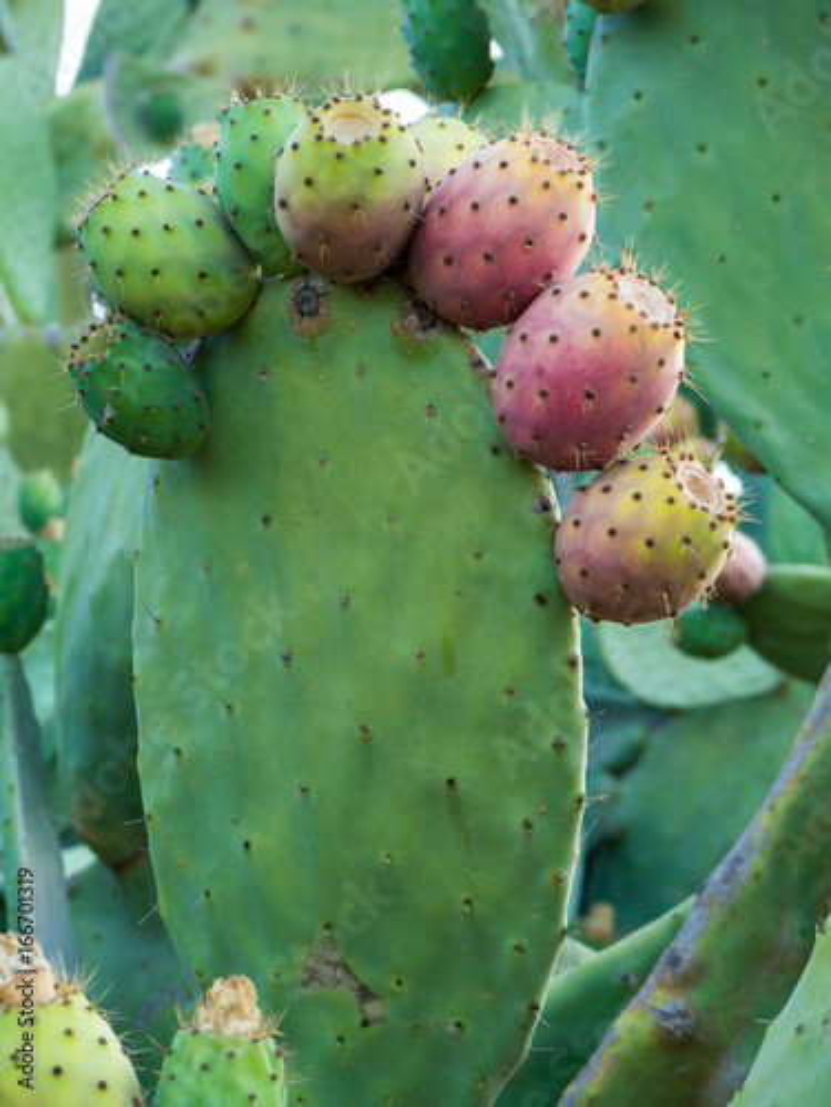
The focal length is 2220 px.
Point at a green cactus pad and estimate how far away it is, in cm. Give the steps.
Position in the image: (100, 652)
Edges: (91, 430), (109, 864)
Apparent size = sqrt((109 - 91)**2 + (864 - 430)**2) = 434 px
Physical size ~ 18.5 cm
Distance from the camera = focal length * physical size / apparent size = 2220 * 18.5 / 434 = 94.6 cm
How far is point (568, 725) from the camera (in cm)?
72.7
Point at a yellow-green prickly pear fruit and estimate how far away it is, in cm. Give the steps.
Position in the image: (643, 539)
Edges: (568, 596), (719, 479)
Apparent size = sqrt((719 - 568)**2 + (596 - 479)**2) = 191 px
Physical size ~ 6.1 cm
Distance from the camera = focal length * physical size / apparent size = 2220 * 6.1 / 191 = 70.9 cm
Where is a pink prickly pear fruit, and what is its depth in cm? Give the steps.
Position in the image: (588, 370)
Edges: (521, 454), (657, 286)
Apparent size = sqrt((657 - 521)**2 + (454 - 286)**2) = 216 px
Physical size ~ 6.9 cm
Distance from the camera = focal length * physical size / apparent size = 2220 * 6.9 / 216 = 70.9 cm
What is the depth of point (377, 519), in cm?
75.1
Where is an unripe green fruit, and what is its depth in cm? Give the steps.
Position in the image: (349, 189)
Edges: (340, 280), (360, 96)
Apparent size = sqrt((360 - 340)**2 + (280 - 96)**2) = 185 px
Physical size ~ 6.0 cm
Distance from the camera = focal length * physical size / apparent size = 2220 * 6.0 / 185 = 72.0 cm
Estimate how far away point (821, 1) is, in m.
0.903
